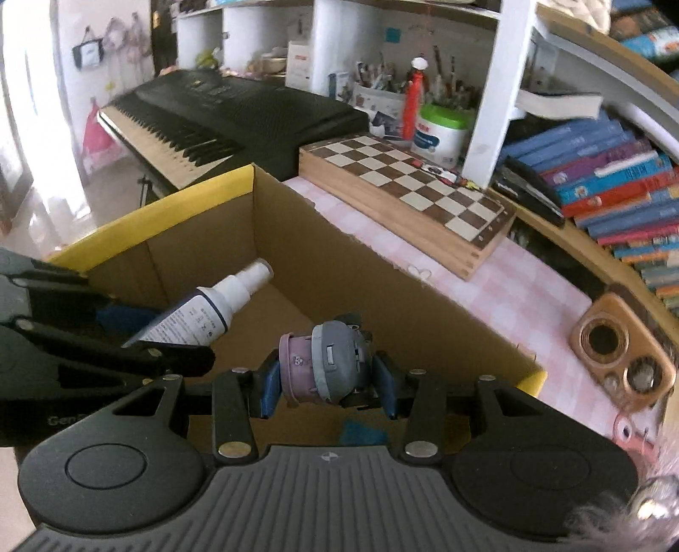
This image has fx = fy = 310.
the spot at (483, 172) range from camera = 15.4 in.
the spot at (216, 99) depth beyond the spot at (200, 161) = 6.1 in.
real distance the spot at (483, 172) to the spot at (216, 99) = 22.7 in.
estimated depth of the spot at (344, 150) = 17.0 in.
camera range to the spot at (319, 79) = 23.9 in.
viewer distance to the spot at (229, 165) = 16.8 in.
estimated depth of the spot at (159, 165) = 17.8 in.
